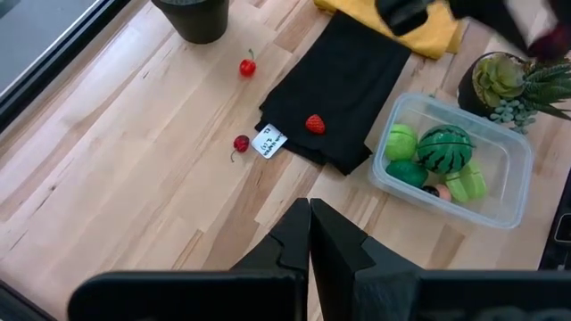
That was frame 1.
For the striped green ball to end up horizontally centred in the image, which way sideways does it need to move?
left
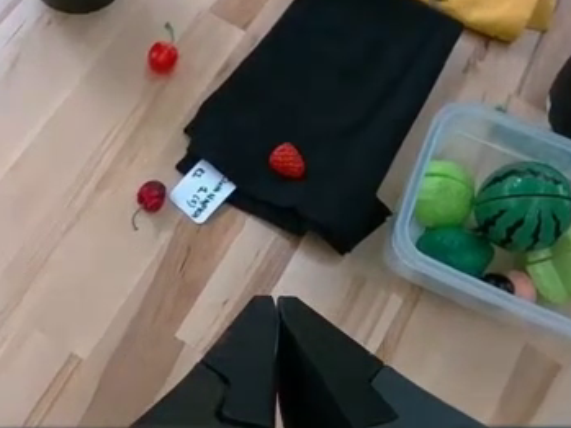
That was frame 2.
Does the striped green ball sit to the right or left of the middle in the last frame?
right
